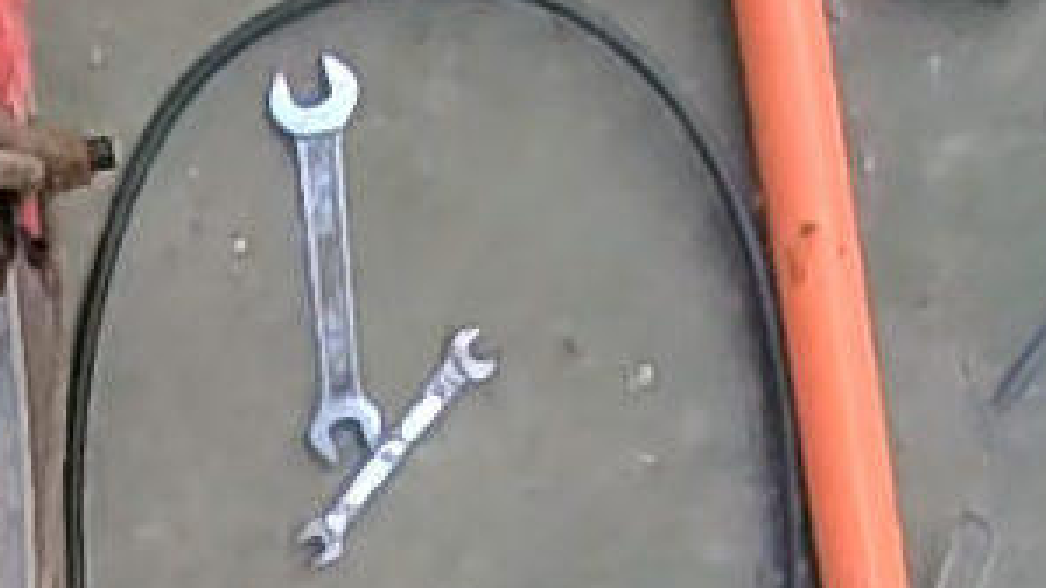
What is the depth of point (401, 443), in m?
0.823
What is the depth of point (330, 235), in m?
0.805
